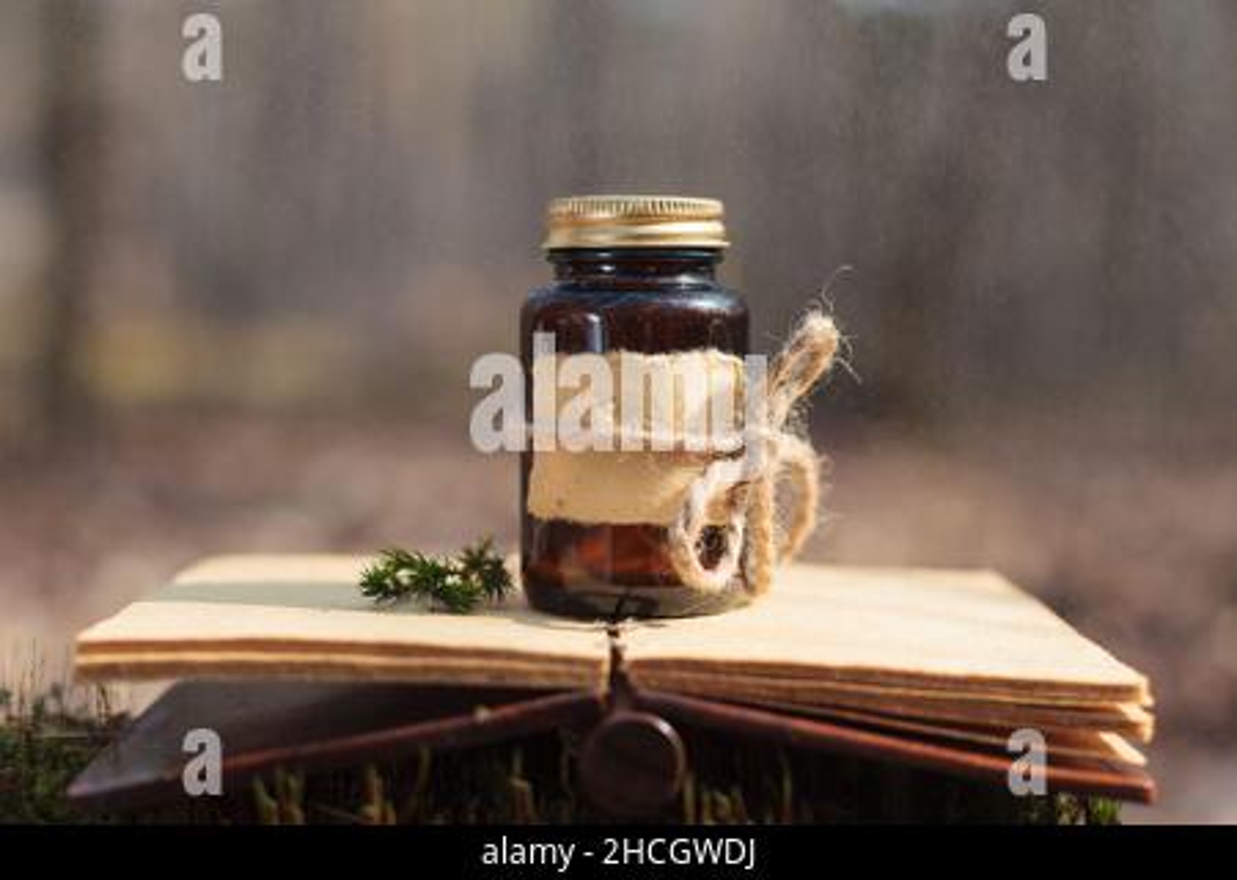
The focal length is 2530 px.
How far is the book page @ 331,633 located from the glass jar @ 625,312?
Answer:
approx. 11.2 cm
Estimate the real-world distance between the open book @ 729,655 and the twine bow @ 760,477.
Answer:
approx. 7.3 cm
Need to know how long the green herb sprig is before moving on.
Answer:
approx. 3.7 cm
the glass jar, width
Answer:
approx. 5.3 cm
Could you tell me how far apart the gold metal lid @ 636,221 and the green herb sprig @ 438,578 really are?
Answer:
approx. 10.3 cm
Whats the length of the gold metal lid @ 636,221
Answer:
approx. 4.3 cm
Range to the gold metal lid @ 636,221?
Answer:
approx. 61.6 cm
